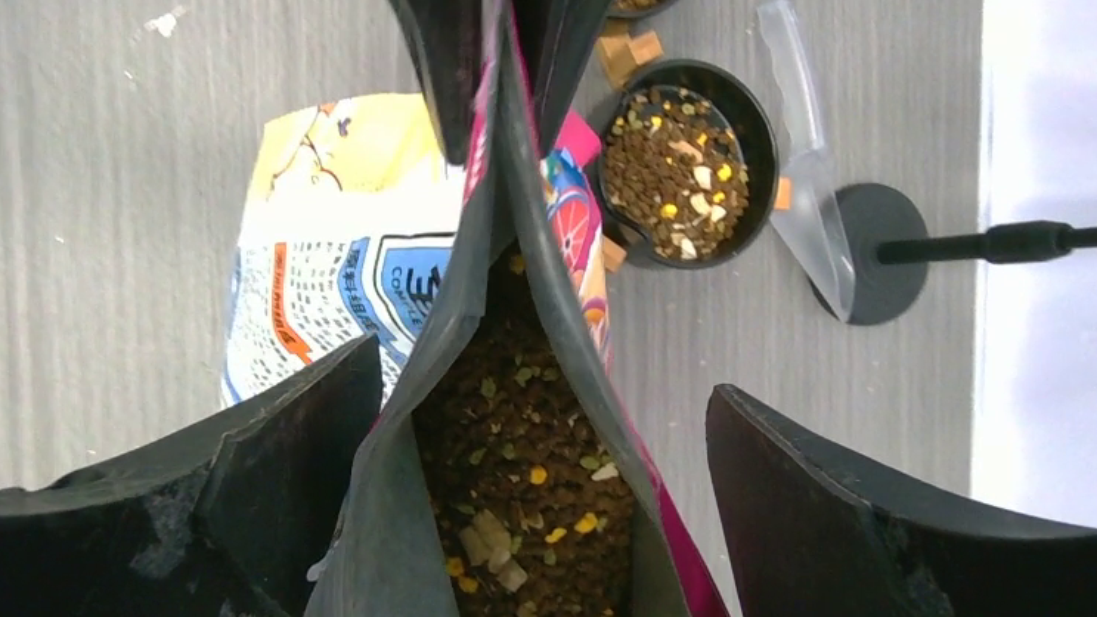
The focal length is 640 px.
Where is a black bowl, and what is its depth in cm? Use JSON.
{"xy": [696, 76], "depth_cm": 40.3}
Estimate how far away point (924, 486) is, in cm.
8.4
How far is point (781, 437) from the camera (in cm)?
10.6
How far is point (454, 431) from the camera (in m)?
0.267
